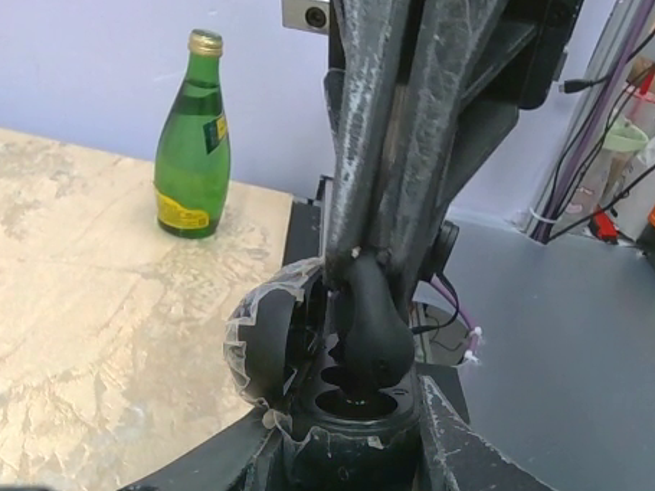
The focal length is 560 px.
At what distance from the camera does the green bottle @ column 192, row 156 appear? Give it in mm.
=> 503 mm
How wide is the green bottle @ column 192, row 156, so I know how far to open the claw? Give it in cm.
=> 5.5 cm
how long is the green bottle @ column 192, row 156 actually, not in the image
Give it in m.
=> 0.185 m
